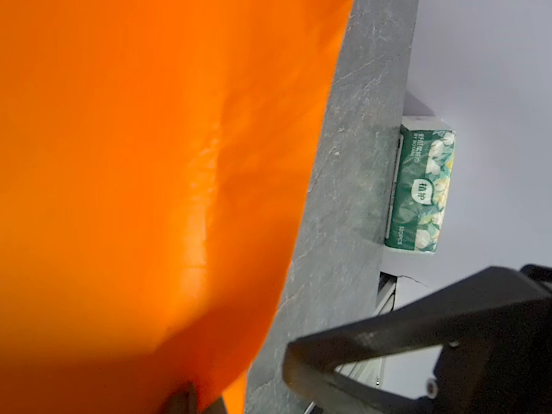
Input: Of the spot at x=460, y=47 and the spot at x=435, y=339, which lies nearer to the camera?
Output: The spot at x=435, y=339.
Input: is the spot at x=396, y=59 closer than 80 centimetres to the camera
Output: Yes.
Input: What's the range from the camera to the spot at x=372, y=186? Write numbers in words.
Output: Forty-seven centimetres.
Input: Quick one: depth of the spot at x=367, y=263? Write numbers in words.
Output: Fifty-one centimetres.
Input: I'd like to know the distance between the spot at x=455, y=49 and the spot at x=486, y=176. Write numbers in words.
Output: Fifteen centimetres.
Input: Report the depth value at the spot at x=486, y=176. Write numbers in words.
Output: Fifty-seven centimetres.
